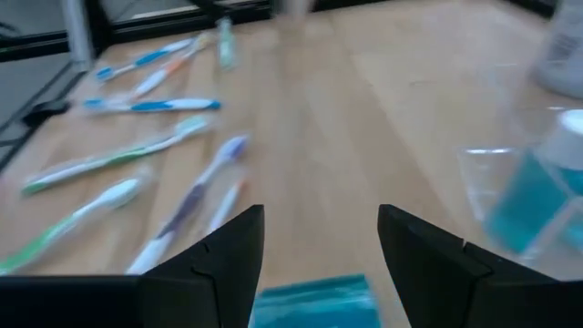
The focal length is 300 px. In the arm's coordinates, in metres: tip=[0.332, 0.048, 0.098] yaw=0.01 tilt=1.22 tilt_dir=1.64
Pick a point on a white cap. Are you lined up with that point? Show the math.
White cap: pixel (561, 147)
Where the gripper would land if lowered straight down: (333, 310)
Error right in the image ≈ 0.116 m
Error up in the image ≈ 0.041 m
Image right, in the arm's axes = (cos(yaw), sin(yaw)) = (cos(0.01), sin(0.01)) = (1.000, 0.010)
Image up, in the arm's axes = (-sin(yaw), cos(yaw)) = (-0.010, 1.000)
Move = error right × image right + error up × image up = 0.116 × (1.000, 0.010) + 0.041 × (-0.010, 1.000) = (0.116, 0.042) m
Goal = tip + move = (0.332, 0.048) + (0.116, 0.042) = (0.448, 0.090) m
Length of the move = √(0.116² + 0.042²) = 0.123 m
Lined up (within 0.02 m)? 0.123 ≥ 0.02, so no
